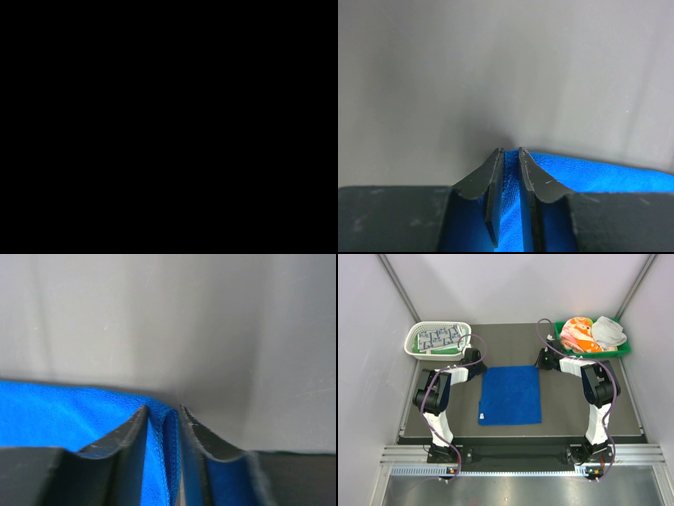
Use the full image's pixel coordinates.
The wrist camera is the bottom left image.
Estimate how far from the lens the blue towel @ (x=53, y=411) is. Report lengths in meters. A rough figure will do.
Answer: Roughly 0.20 m from the viewpoint.
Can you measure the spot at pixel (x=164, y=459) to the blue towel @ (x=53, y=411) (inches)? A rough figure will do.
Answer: That's roughly 5 in.
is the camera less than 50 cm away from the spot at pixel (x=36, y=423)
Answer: Yes
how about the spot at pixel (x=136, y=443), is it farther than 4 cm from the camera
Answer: Yes
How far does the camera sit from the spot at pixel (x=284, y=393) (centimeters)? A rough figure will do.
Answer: It's roughly 12 cm from the lens.
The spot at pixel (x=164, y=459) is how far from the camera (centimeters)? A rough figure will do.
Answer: I'd estimate 15 cm.
